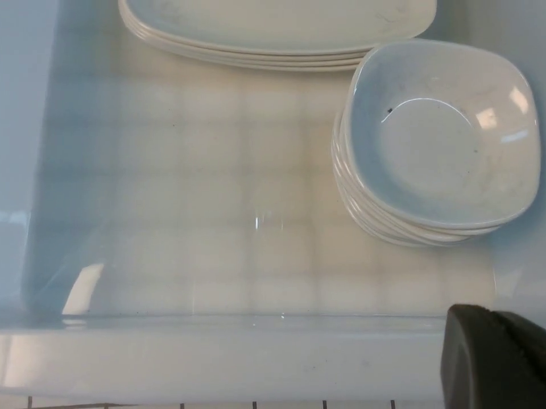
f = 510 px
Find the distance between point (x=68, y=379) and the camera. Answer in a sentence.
Point (x=68, y=379) has a depth from the camera of 0.210 m.
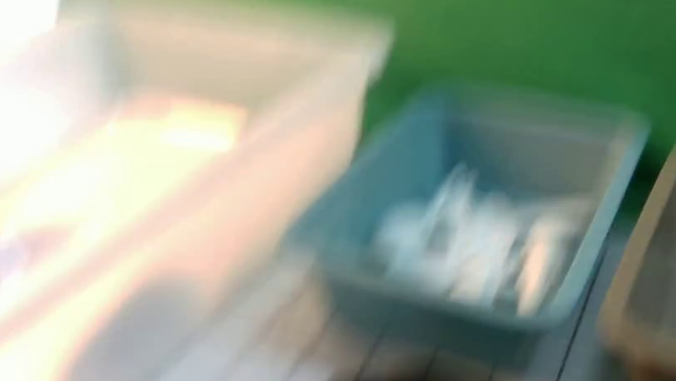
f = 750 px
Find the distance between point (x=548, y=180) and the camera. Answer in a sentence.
Point (x=548, y=180) has a depth from the camera of 0.724 m.
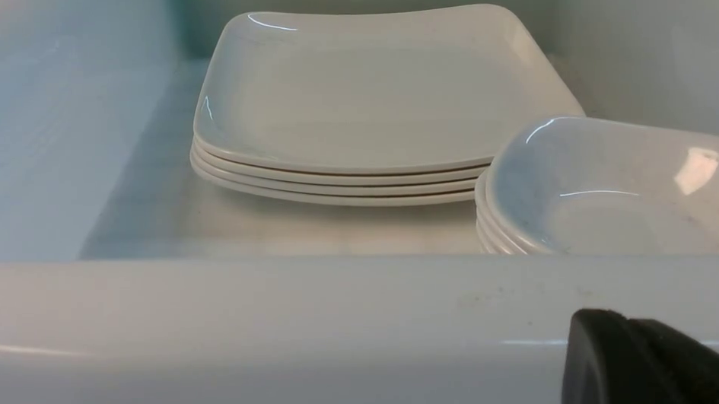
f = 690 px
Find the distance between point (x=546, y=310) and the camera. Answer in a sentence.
Point (x=546, y=310) has a depth from the camera of 0.136 m.
